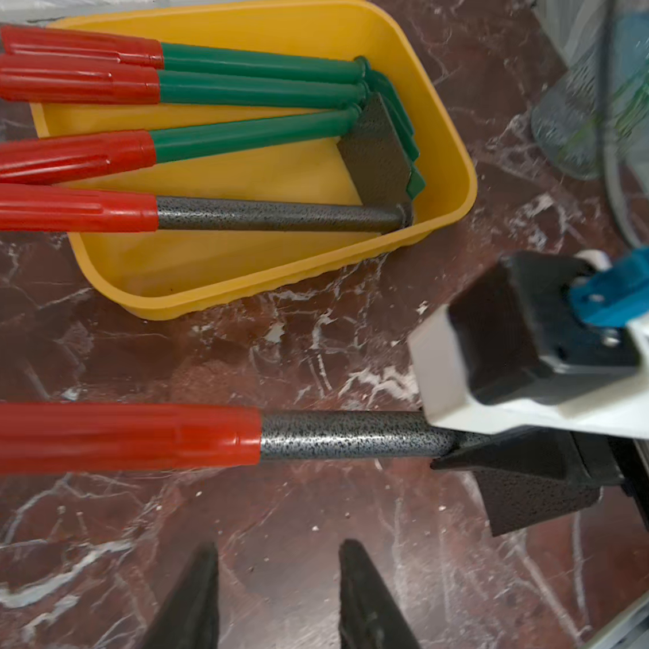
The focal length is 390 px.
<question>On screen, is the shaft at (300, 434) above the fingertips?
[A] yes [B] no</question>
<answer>[A]</answer>
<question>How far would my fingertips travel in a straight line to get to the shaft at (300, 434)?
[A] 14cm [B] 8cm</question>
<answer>[B]</answer>
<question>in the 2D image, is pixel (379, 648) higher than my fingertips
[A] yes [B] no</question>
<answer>[B]</answer>
